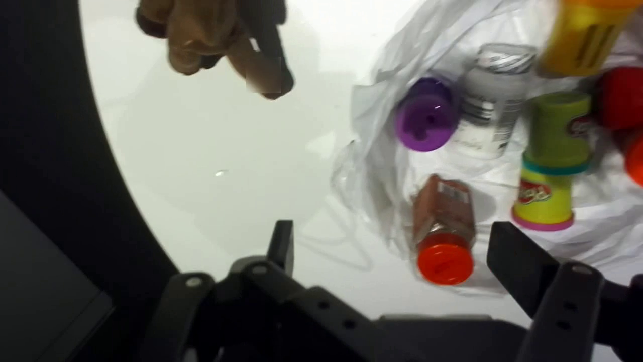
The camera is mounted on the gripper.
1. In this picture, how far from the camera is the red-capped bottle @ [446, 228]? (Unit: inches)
Around 11.9 in.
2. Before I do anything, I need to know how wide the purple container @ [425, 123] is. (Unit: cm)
Around 4.8 cm.
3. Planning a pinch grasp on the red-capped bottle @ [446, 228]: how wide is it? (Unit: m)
Around 0.053 m.
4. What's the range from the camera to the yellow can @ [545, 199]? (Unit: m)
Around 0.314 m.
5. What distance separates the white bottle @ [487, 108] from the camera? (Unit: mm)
Around 283 mm.
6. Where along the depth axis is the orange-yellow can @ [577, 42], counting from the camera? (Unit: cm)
Around 25.1 cm.
